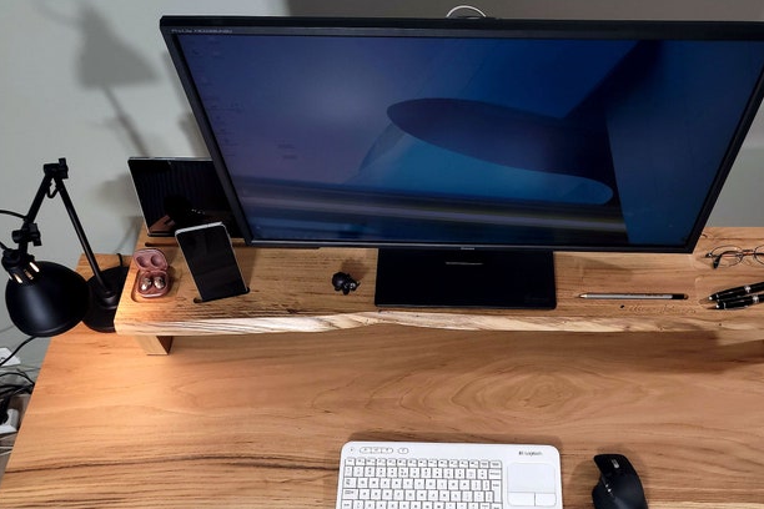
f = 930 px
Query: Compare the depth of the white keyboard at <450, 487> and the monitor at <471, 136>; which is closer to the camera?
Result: Between the white keyboard at <450, 487> and the monitor at <471, 136>, the lens is nearest to the monitor.
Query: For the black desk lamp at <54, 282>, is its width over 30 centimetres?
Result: No.
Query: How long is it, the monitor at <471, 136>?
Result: The estimate for the length of the monitor at <471, 136> is 75 centimetres.
